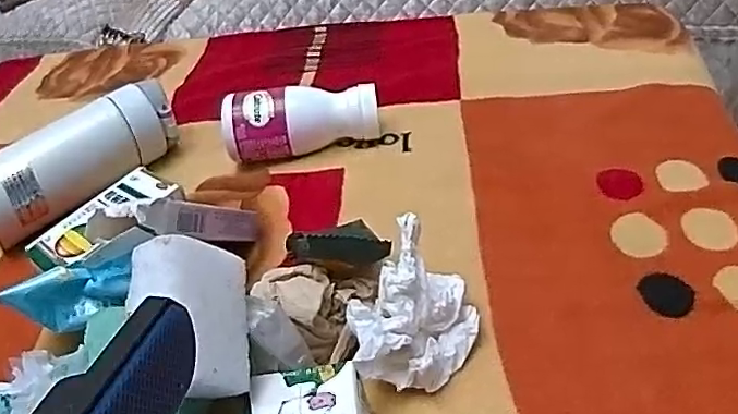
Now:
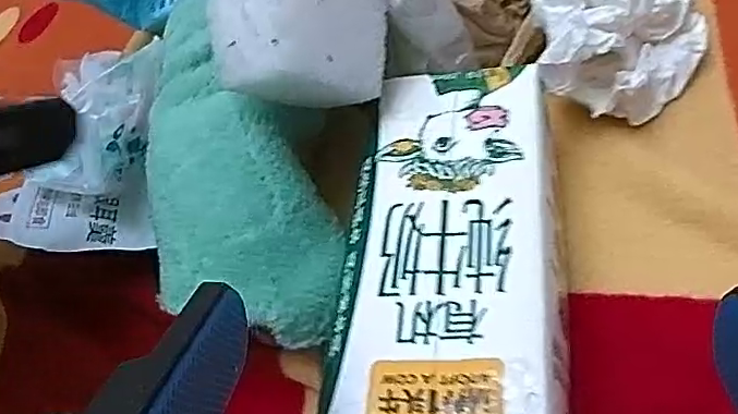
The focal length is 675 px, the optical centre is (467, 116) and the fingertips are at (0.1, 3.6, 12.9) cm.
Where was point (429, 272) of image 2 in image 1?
out of view
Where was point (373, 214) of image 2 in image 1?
out of view
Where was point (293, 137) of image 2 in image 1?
out of view
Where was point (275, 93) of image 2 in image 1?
[180, 393]
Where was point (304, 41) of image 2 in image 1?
[197, 361]
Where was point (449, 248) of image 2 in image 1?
out of view
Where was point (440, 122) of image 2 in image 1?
[291, 405]
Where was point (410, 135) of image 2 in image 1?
out of view
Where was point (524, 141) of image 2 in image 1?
out of view
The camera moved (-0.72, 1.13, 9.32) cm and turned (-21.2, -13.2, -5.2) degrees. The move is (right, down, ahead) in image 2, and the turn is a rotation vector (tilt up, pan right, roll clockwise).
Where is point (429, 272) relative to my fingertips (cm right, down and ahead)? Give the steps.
Match in image 1: out of view, so can't triangulate
Depth by eye ≈ 14.1 cm
Right of the camera = (x − centre x) × depth ÷ focal length = (429 − 467) × 14.1 ÷ 675 = -0.8 cm
Down from the camera = (y − centre y) × depth ÷ focal length = (272 − 116) × 14.1 ÷ 675 = 3.3 cm
From the fingertips = (right, down, depth) − fingertips = (-0.8, 3.3, 14.1) − (0.1, 3.6, 12.9) = (-0.9, -0.3, 1.2) cm
Would the fingertips close on that exact spot? maybe
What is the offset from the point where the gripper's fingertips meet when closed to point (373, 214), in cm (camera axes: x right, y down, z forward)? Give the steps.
Match in image 1: out of view, so can't triangulate
Depth by eye ≈ 15.6 cm
Right of the camera = (x − centre x) × depth ÷ focal length = (373 − 467) × 15.6 ÷ 675 = -2.2 cm
Down from the camera = (y − centre y) × depth ÷ focal length = (214 − 116) × 15.6 ÷ 675 = 2.3 cm
From the fingertips = (right, down, depth) − fingertips = (-2.2, 2.3, 15.6) − (0.1, 3.6, 12.9) = (-2.3, -1.3, 2.7) cm
Would the fingertips close on that exact spot? no
